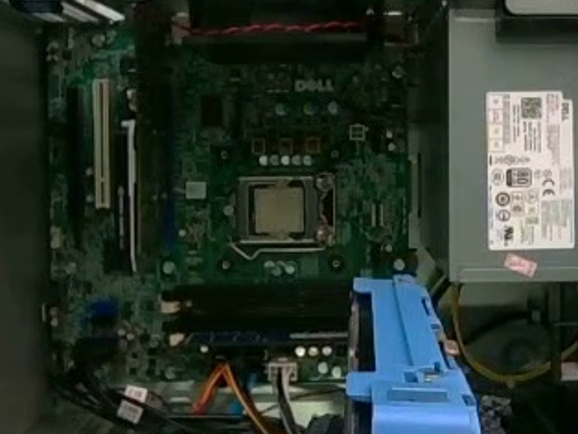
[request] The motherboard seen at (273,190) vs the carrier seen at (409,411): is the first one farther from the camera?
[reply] yes
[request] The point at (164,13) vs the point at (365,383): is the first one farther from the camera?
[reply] yes
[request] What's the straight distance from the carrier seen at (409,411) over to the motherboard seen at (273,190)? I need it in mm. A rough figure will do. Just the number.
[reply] 364
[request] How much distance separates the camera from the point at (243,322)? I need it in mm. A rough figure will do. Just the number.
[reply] 498
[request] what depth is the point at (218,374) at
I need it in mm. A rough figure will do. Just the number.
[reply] 479
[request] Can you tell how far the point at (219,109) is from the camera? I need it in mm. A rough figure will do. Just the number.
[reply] 494
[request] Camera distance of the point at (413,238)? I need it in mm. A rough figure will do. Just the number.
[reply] 503
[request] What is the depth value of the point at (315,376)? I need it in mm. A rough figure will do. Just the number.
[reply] 503
